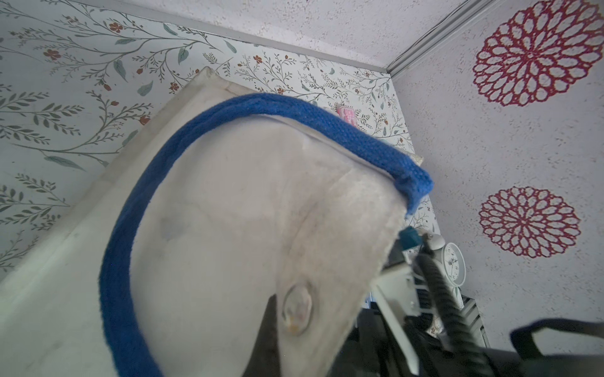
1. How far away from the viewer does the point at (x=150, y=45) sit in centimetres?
33.2 cm.
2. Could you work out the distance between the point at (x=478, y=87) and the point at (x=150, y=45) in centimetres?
78.3 cm.
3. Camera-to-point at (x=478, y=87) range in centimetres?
57.9 cm.
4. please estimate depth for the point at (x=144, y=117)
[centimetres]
30.7 cm.
